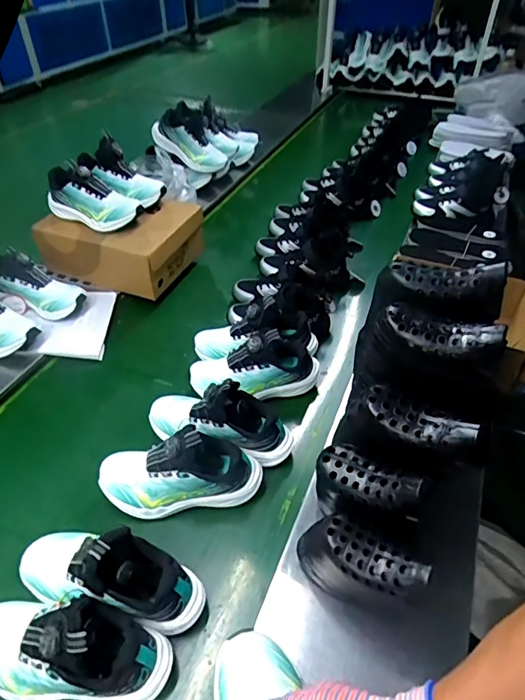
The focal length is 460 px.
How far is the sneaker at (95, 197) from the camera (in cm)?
100.3
